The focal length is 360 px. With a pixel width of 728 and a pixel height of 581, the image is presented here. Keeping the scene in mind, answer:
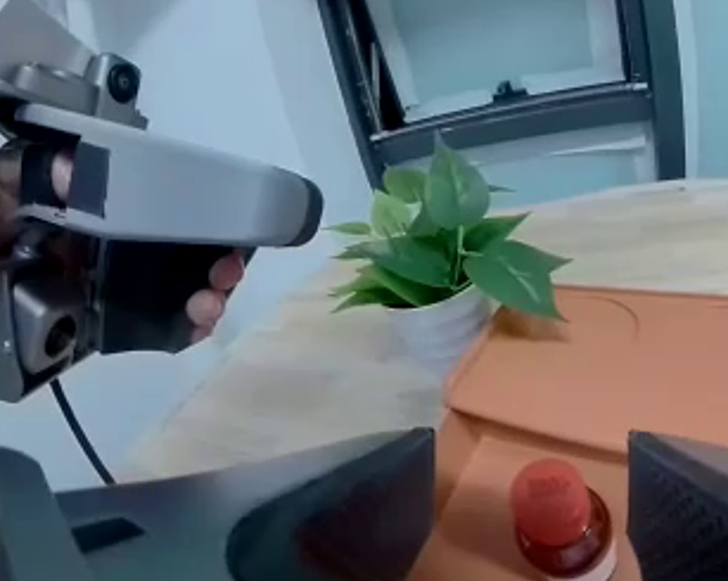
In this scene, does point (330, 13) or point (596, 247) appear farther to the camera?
point (330, 13)

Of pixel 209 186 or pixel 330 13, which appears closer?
pixel 209 186

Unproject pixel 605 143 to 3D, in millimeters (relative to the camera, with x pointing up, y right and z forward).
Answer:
(427, 654, 799)

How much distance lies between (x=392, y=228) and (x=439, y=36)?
1.044m

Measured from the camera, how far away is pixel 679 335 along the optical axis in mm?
173

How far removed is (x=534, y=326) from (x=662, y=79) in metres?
0.846

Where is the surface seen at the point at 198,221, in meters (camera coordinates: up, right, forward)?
(0.019, -0.051, 0.113)

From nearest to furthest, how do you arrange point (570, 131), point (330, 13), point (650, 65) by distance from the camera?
point (650, 65) → point (570, 131) → point (330, 13)

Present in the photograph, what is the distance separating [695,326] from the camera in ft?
0.555

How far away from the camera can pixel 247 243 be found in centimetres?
11.9

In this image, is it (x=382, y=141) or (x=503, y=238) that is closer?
(x=503, y=238)

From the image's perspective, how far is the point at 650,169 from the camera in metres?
0.758

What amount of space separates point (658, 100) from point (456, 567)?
39.64 inches

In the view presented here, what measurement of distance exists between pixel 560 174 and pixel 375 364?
874mm

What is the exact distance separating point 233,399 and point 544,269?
427 mm

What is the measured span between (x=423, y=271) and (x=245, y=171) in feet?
0.627

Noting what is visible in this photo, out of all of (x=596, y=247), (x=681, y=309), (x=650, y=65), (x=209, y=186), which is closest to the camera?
(x=209, y=186)

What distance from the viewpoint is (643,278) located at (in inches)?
13.00

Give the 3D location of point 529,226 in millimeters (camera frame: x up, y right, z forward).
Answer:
(115, 290, 588)

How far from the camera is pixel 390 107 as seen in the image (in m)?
1.175

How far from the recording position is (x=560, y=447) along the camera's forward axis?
0.207 metres

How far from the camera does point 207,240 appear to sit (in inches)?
4.59

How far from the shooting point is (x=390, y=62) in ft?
3.746
